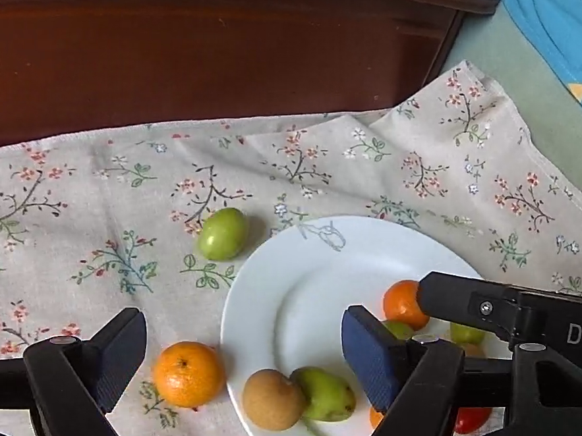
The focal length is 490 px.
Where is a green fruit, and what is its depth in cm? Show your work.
Pixel: (222, 234)
Endpoints: (217, 261), (230, 207)
Size in the image = sqrt((230 - 217)^2 + (261 - 207)^2) = 56 px
True size: about 3.4 cm
Depth = focal length * true size / size in the image = 490 * 3.4 / 56 = 29.8 cm
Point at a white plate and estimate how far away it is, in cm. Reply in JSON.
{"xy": [312, 271], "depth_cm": 30.4}
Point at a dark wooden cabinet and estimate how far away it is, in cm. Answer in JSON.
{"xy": [166, 40], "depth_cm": 31.6}
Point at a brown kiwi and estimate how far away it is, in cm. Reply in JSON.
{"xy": [273, 400], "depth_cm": 21.2}
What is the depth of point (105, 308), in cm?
26.0
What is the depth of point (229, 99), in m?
0.376
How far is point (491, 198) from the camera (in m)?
0.386
